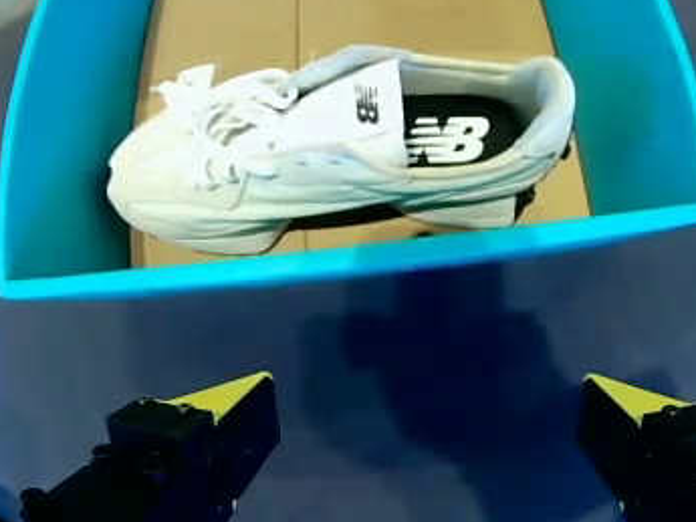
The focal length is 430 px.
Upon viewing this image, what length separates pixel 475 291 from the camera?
28.6 cm

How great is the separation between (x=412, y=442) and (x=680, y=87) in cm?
28.4

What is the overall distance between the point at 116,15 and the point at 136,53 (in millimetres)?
44

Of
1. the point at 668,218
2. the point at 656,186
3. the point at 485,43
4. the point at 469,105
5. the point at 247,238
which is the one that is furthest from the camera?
the point at 485,43

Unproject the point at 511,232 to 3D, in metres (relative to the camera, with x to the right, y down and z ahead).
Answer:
(0.061, -0.010, 0.150)

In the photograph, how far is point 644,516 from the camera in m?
0.06

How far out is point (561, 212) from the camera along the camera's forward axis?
0.28 metres

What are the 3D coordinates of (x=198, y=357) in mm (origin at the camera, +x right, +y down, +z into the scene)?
(-114, 72, 300)

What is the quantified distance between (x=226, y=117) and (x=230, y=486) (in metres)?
0.18

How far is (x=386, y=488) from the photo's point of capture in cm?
28.4

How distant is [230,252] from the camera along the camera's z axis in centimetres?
28.6

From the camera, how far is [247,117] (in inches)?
8.28

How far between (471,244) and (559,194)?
175 millimetres

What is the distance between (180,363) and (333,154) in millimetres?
214

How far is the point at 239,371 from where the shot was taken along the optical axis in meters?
0.30

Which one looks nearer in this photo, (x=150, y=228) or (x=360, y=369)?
(x=150, y=228)

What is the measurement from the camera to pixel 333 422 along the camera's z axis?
290 millimetres

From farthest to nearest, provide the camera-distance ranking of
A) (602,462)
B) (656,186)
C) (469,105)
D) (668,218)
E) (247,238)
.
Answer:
(247,238)
(469,105)
(656,186)
(668,218)
(602,462)

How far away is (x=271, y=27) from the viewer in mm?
305

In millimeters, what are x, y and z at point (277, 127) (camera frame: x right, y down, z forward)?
(-37, -66, 205)

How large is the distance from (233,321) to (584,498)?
0.31 metres

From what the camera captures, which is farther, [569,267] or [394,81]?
[569,267]
